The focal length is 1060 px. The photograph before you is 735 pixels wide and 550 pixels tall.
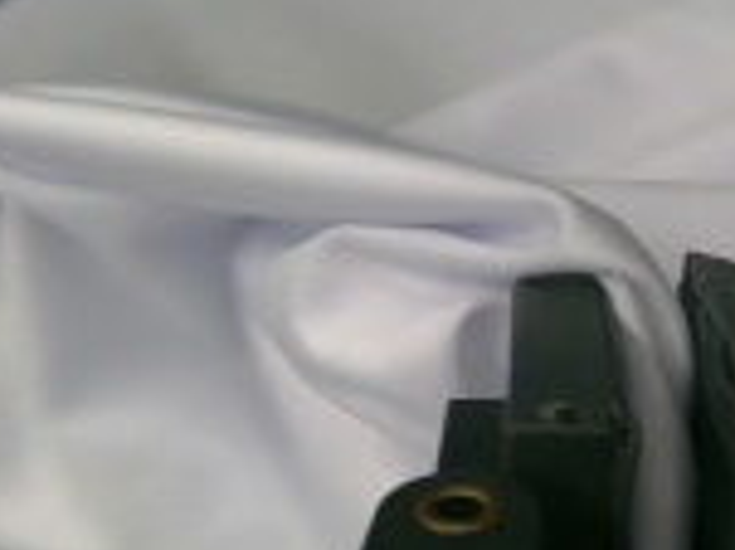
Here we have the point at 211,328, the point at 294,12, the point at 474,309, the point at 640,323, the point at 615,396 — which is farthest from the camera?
the point at 294,12

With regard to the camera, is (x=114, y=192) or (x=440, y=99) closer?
(x=114, y=192)

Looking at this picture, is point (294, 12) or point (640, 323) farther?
point (294, 12)

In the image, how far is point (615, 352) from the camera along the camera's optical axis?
89 mm

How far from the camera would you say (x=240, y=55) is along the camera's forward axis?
0.31 metres

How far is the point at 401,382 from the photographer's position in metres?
0.13

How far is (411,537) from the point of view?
69mm

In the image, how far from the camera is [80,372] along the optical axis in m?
0.17

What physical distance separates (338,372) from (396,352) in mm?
10

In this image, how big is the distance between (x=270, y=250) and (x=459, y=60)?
0.13m

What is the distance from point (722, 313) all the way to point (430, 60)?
0.19 metres

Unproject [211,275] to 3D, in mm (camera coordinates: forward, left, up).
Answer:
(167, 23, 0)

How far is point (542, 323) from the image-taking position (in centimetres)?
9.5

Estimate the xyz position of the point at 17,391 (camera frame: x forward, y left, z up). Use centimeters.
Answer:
(17.0, 5.2, -1.8)

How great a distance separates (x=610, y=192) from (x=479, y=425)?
13.4 cm

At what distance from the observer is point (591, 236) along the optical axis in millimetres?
117

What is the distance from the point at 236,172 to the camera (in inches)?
4.94

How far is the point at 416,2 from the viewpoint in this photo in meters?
0.29

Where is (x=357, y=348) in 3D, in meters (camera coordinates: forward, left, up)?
(0.139, 0.001, -0.009)

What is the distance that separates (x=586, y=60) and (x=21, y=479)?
0.493 feet

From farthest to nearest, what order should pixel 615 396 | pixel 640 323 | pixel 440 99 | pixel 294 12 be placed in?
pixel 294 12 → pixel 440 99 → pixel 640 323 → pixel 615 396

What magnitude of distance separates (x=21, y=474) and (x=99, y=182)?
0.06 metres
